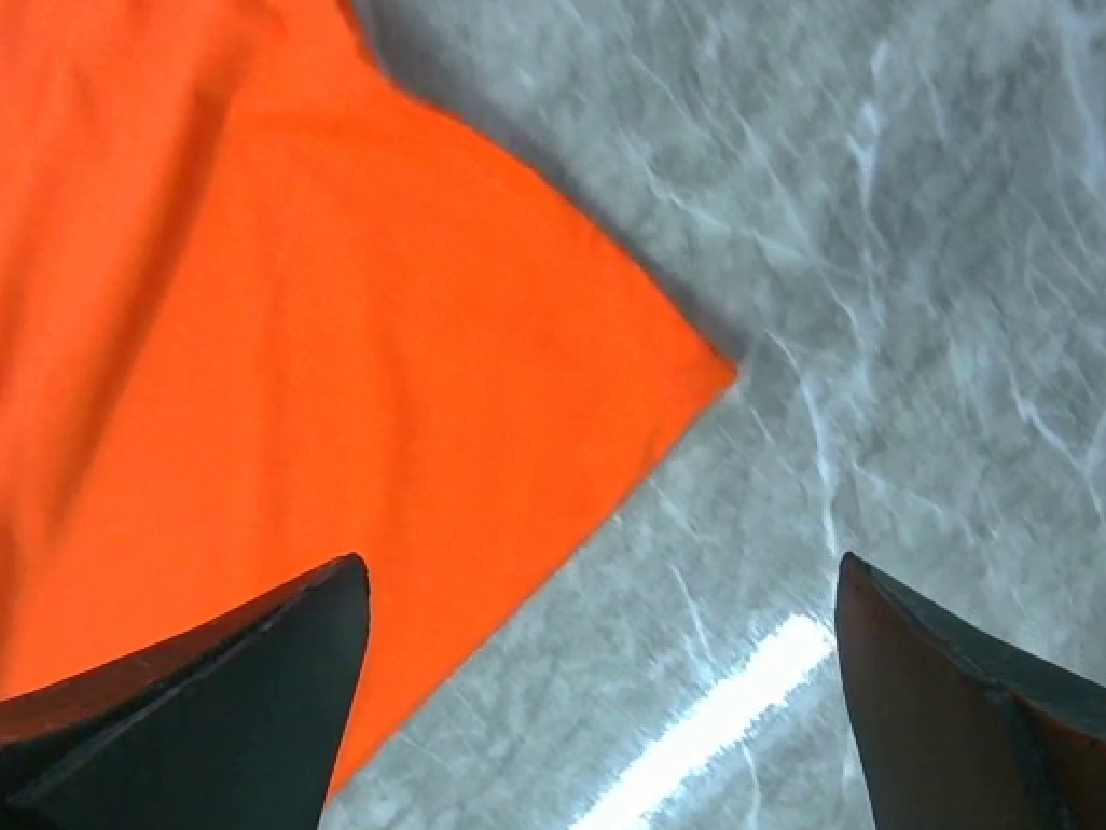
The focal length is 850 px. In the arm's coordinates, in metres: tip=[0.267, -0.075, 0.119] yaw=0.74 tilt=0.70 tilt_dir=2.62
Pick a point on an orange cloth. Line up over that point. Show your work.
Orange cloth: at (257, 322)
Spot straight below the gripper: (707, 459)
Error right in the picture ≈ -0.148 m
Error up in the picture ≈ 0.041 m
Picture right, in the arm's axes = (cos(yaw), sin(yaw)) = (cos(0.74), sin(0.74)) = (0.738, 0.674)
Picture up, in the arm's axes = (-sin(yaw), cos(yaw)) = (-0.674, 0.738)
Move = error right × picture right + error up × picture up = -0.148 × (0.738, 0.674) + 0.041 × (-0.674, 0.738) = (-0.137, -0.069) m
Target = tip + move = (0.267, -0.075) + (-0.137, -0.069) = (0.130, -0.144) m
Length of the move = √((-0.137)² + (-0.069)²) = 0.153 m
Already lined up (within 0.02 m)? 0.153 ≥ 0.02, so no
